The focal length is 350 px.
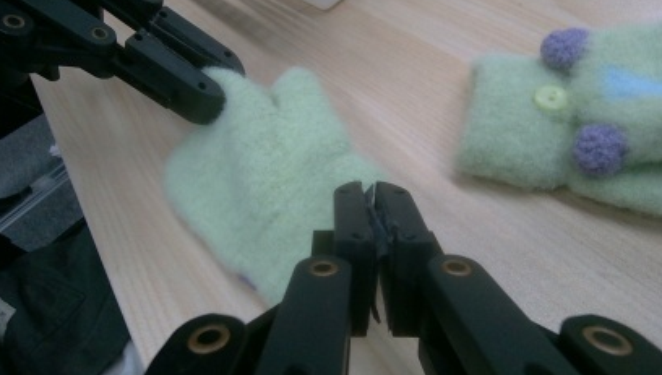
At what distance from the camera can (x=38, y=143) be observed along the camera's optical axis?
4.260 feet

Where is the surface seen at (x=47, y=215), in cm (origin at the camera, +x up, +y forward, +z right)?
(-8.6, 110.8, -88.8)

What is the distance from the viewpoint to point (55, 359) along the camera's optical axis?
0.248 m

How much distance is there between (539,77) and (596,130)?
0.107 feet

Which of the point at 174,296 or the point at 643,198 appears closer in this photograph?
the point at 643,198

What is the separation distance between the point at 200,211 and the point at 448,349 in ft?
0.381

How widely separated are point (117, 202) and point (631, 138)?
0.715 ft

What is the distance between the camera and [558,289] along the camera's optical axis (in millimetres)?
111

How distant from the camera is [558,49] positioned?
0.425ft

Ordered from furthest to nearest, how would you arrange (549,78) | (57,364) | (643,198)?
(57,364) > (549,78) > (643,198)

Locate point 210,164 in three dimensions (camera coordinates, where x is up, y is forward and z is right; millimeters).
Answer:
(10, 148, -51)

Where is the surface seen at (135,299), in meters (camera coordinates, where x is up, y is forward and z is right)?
(-0.048, 0.151, -0.084)

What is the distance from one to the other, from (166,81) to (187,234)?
2.63 inches

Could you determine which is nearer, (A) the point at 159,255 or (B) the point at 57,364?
(A) the point at 159,255

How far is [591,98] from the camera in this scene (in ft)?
0.385

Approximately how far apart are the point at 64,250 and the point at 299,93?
312mm

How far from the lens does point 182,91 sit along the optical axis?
138 mm

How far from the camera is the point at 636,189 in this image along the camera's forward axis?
0.361 feet

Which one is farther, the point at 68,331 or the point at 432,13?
the point at 68,331

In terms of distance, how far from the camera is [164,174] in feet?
0.599

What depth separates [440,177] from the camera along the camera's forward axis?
0.141 meters

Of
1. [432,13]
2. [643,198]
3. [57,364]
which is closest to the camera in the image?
[643,198]

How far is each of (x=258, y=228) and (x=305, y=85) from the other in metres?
0.069
